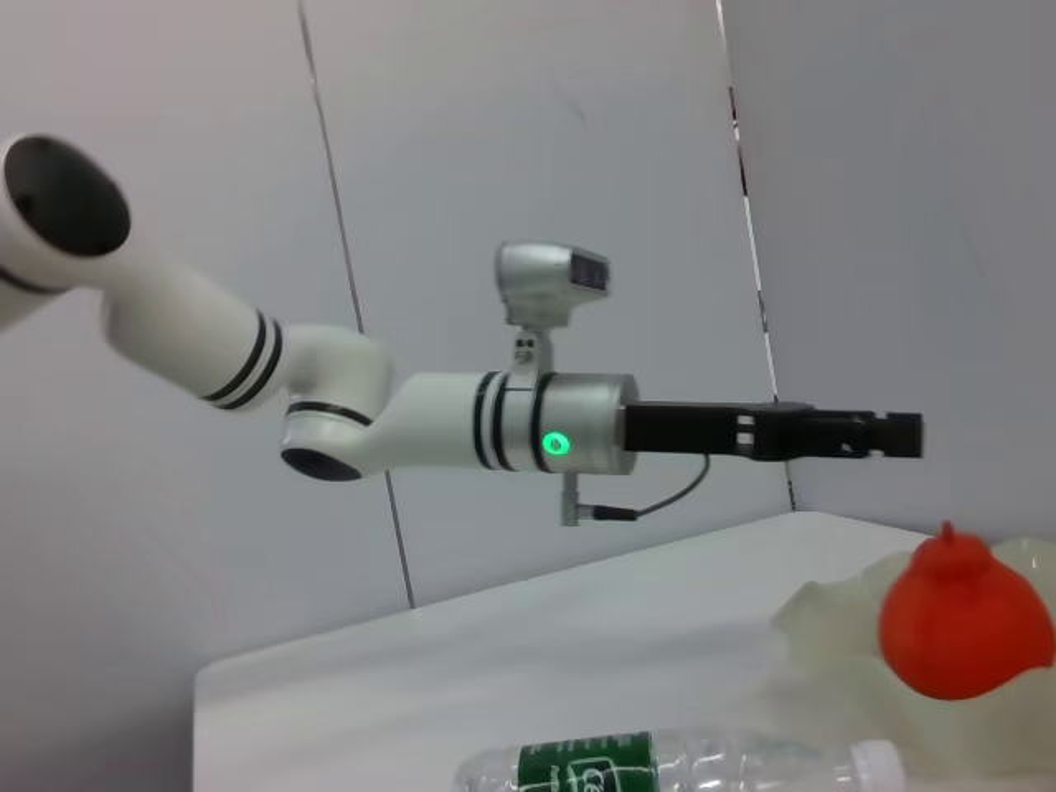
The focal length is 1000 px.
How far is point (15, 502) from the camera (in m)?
0.801
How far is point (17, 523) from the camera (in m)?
0.802
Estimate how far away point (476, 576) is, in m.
0.932
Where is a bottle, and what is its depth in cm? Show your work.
Position in the image: (669, 759)
Edge pixels: (469, 759), (900, 759)
Size in pixels = 900 − 469 = 431 px
Actual size ≈ 17.1 cm
Depth = focal length × actual size / size in pixels = 1000 × 17.1 / 431 = 39.7 cm
